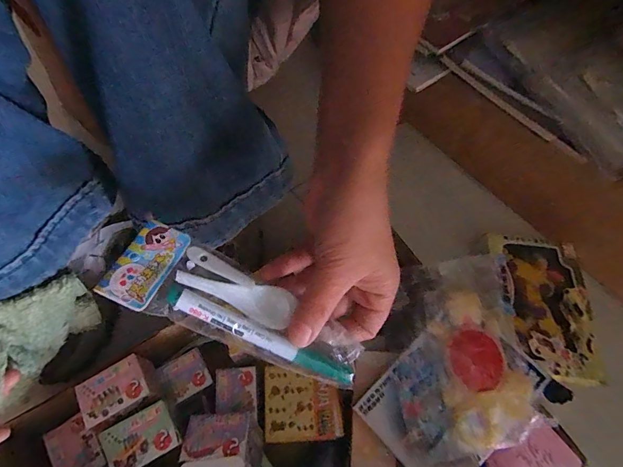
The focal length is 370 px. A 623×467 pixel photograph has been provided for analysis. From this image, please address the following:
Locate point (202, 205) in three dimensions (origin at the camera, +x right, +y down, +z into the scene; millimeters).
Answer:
(-91, -23, 307)

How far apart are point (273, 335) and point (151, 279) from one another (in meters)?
0.078

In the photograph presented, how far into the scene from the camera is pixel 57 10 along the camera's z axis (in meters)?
0.193

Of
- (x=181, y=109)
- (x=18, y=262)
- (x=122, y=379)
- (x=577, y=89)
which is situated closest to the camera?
(x=181, y=109)

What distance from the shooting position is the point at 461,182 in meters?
0.578

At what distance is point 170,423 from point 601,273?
54.7 cm

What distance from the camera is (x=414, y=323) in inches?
13.65

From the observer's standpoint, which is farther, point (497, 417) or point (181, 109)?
point (497, 417)

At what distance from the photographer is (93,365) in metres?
0.418

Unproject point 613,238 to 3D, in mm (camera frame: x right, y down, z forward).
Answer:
(367, 6, 474)

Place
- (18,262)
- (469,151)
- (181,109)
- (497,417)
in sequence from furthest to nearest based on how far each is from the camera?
(469,151) → (497,417) → (18,262) → (181,109)

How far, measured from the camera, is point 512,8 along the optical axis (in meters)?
0.451

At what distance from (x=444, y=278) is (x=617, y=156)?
0.825ft

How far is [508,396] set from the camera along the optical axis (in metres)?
0.311

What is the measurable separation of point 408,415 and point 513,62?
0.417 m

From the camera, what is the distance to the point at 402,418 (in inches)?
12.86

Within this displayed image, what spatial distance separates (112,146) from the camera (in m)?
0.258

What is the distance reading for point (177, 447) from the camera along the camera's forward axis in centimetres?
32.0

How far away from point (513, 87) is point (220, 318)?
451mm

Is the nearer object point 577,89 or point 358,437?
point 358,437

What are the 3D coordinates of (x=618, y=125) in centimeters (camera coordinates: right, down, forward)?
(32.2, -11.4, 40.9)

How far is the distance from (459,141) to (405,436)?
0.417 meters

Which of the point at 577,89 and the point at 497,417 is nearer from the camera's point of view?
the point at 497,417
